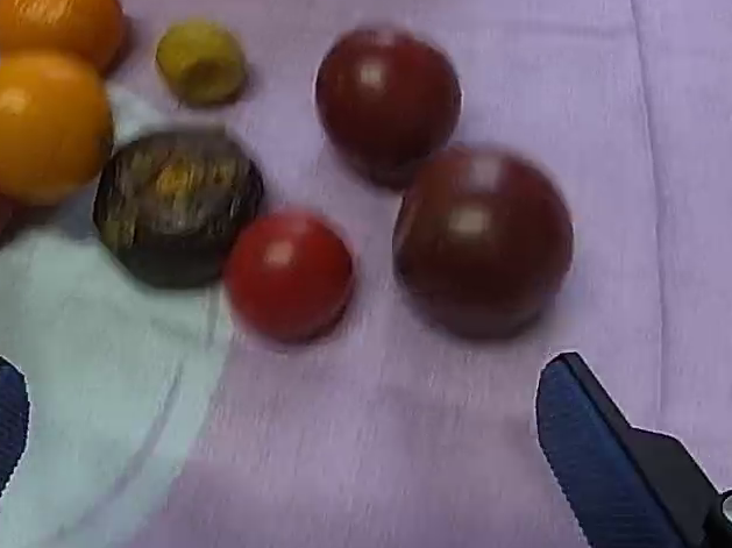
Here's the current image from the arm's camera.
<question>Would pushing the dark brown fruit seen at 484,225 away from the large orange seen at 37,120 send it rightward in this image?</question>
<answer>Yes</answer>
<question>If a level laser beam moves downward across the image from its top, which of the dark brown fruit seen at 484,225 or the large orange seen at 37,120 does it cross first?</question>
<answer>The large orange</answer>
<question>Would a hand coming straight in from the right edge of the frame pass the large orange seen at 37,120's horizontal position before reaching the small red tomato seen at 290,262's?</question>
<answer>No</answer>
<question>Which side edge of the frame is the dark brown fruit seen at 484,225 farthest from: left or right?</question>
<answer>Left</answer>
